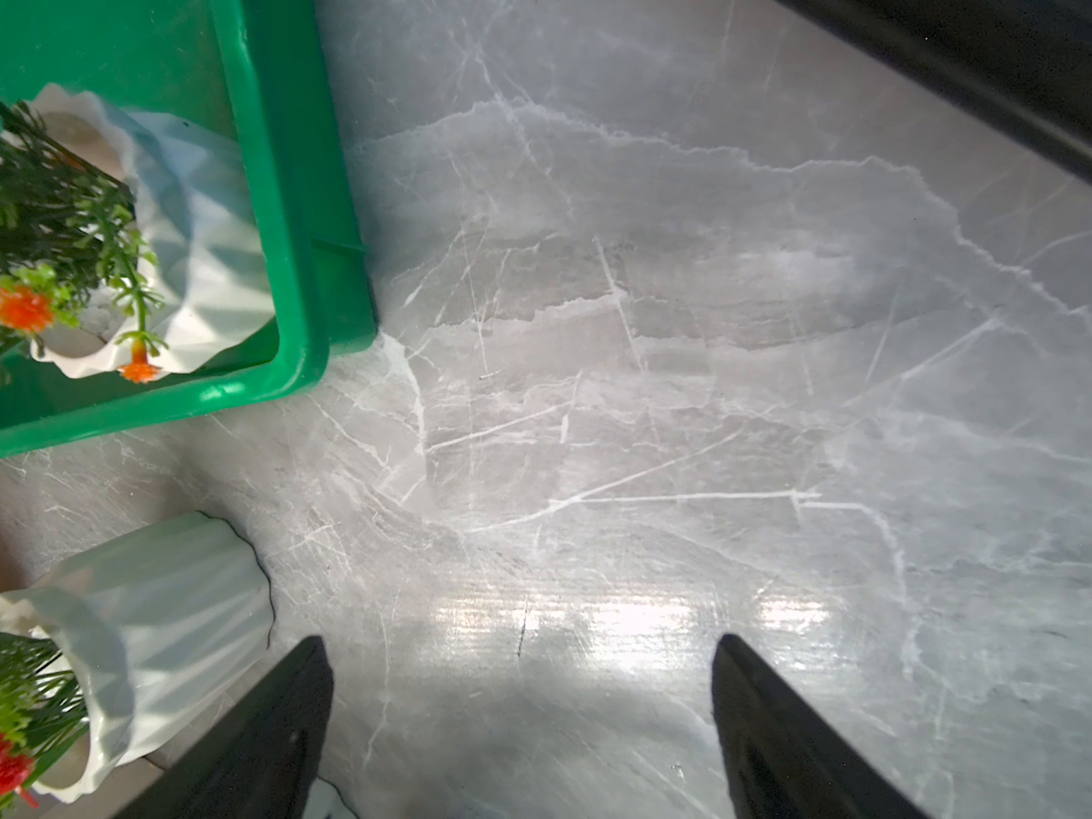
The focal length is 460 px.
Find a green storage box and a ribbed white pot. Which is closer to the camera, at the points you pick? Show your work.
Green storage box: pixel (120, 58), depth ≈ 23.3 cm
Ribbed white pot: pixel (153, 609), depth ≈ 20.0 cm
Depths: 20.0 < 23.3
Closer: ribbed white pot
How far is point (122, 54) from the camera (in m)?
0.23
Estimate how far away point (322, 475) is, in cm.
23.1
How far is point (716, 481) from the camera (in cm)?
17.5
